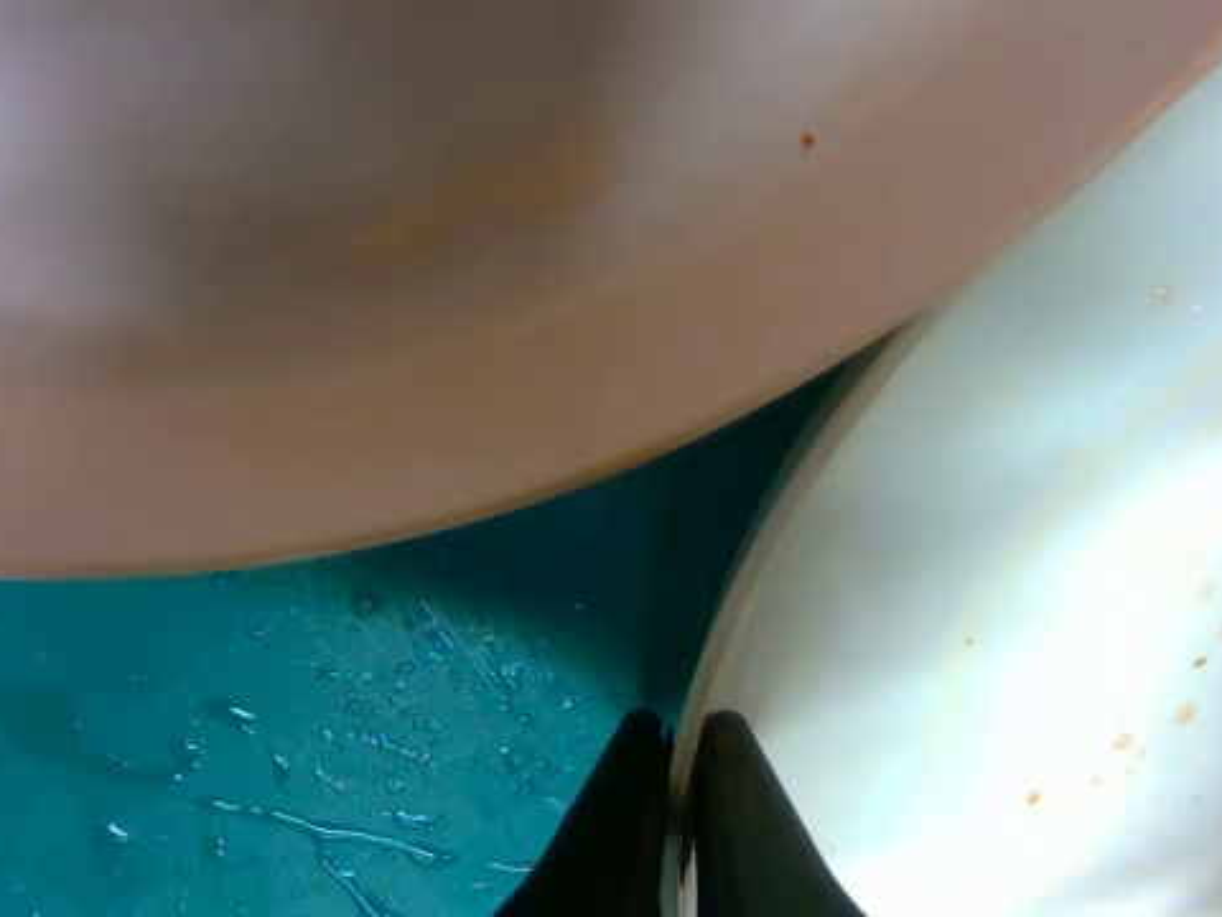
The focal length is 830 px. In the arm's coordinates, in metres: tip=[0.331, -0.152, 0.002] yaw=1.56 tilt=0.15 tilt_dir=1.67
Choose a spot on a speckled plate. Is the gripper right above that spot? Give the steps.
Speckled plate: pixel (1098, 653)
Where the gripper would land: (664, 703)
Gap right in the image: about 0.054 m
Gap up in the image: about 0.006 m
Image right, in the arm's axes = (cos(yaw), sin(yaw)) = (cos(1.56), sin(1.56)) = (0.011, 1.000)
Image up, in the arm's axes = (-sin(yaw), cos(yaw)) = (-1.000, 0.011)
Move = gap right * image right + gap up * image up = 0.054 * (0.011, 1.000) + 0.006 * (-1.000, 0.011) = (-0.005, 0.054) m
Goal = tip + move = (0.331, -0.152) + (-0.005, 0.054) = (0.326, -0.098) m
Distance to move = sqrt((-0.005)^2 + 0.054^2) = 0.054 m
Lined up (within 0.02 m)? 0.054 >= 0.02, so no
